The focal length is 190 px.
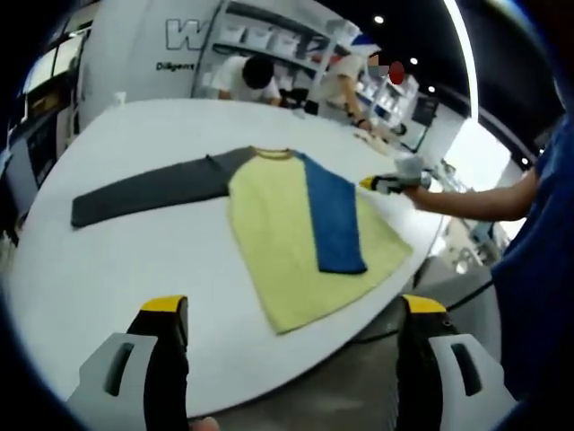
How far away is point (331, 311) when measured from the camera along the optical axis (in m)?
0.228

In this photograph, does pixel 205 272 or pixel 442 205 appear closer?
pixel 205 272

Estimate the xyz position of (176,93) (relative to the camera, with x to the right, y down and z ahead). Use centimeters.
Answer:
(-160.8, -170.6, 188.0)

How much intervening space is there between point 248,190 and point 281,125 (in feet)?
1.923

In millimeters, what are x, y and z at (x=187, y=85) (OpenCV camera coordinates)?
(-1441, -1814, 1890)

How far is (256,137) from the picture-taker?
0.587m

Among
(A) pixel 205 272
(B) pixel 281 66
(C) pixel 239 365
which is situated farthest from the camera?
(B) pixel 281 66

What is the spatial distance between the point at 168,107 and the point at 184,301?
3.030 ft

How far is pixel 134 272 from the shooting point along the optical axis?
0.553 feet

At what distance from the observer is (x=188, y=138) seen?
0.450m

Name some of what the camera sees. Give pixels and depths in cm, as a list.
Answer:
- garment (295, 239): 30.6 cm
- round white worktop (134, 259): 17.9 cm
- grey sleeve (144, 188): 26.9 cm

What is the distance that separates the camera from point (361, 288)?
10.70 inches

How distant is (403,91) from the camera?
10.506 feet

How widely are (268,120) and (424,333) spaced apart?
909 millimetres

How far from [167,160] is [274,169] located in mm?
261

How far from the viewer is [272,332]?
0.186 m

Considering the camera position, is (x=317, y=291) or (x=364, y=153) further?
(x=364, y=153)

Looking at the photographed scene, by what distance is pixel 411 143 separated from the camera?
3.821m
